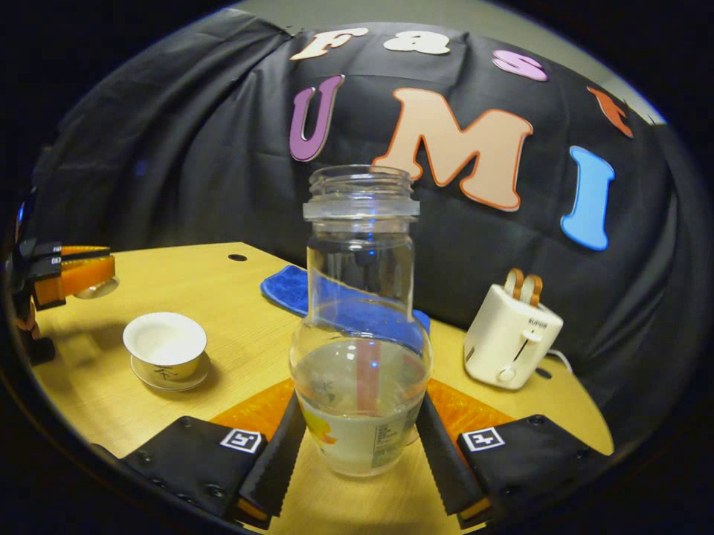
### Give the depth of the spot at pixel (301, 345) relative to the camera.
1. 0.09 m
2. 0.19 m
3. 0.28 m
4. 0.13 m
1.

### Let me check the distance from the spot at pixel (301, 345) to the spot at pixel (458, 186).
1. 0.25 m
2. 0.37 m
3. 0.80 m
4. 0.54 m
4.

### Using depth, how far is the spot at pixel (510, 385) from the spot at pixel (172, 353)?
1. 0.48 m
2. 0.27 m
1.

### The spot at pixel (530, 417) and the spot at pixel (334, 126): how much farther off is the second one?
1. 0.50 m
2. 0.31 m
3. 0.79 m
1.

